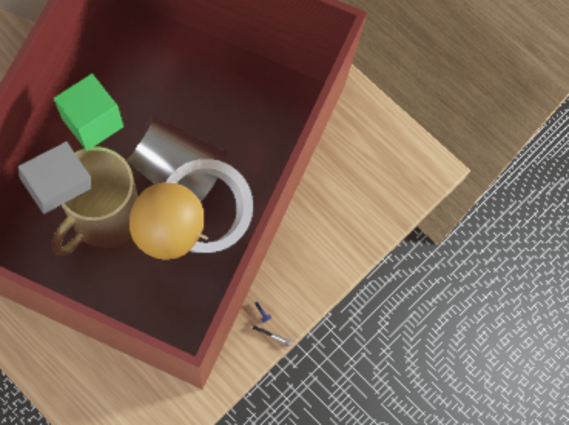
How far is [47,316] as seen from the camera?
97.6 cm

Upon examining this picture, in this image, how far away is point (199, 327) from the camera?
0.990 meters

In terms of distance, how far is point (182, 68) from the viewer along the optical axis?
1.084 m

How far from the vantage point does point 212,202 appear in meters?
1.035

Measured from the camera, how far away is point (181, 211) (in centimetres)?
83.6

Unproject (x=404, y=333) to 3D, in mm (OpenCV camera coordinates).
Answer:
(257, 261, 1949)

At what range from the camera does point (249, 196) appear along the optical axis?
922mm

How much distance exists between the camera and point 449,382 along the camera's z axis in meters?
1.924

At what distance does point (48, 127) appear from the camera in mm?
1040

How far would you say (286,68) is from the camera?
1.094m

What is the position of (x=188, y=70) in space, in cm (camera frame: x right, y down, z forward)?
(-11.5, -17.1, 108.4)
